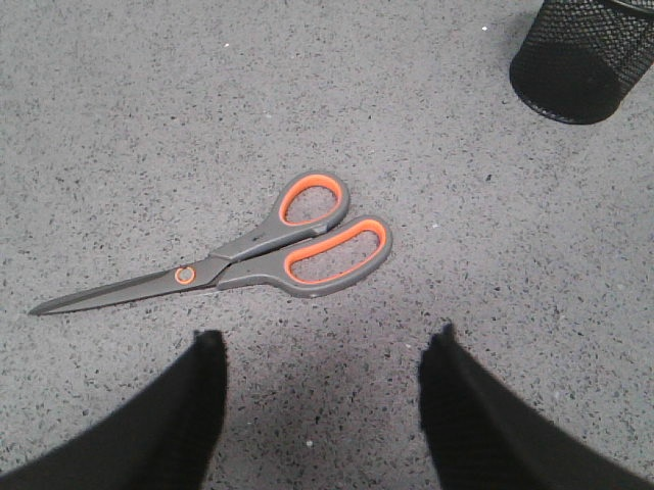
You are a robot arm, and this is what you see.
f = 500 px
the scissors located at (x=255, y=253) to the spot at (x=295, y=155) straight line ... 7.8 cm
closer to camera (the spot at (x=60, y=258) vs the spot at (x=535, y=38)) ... the spot at (x=60, y=258)
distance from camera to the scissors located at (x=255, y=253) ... 28.8 cm
